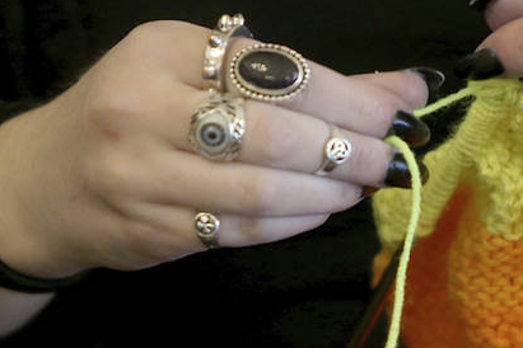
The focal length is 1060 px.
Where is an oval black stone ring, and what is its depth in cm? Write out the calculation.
Location: (267, 71)
Edge pixels: (227, 69), (309, 74)
Size in pixels = √((309 − 227)² + (74 − 69)²) = 82 px
True size ≈ 2.4 cm
Depth = focal length × true size / size in pixels = 1060 × 2.4 / 82 = 31.0 cm
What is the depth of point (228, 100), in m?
0.302
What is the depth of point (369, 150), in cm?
31.7
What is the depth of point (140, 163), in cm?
30.9
